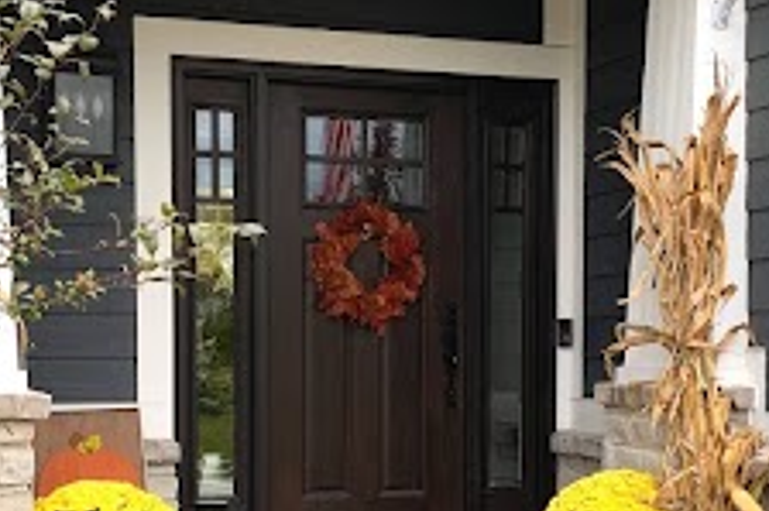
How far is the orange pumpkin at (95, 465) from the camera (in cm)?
519.5
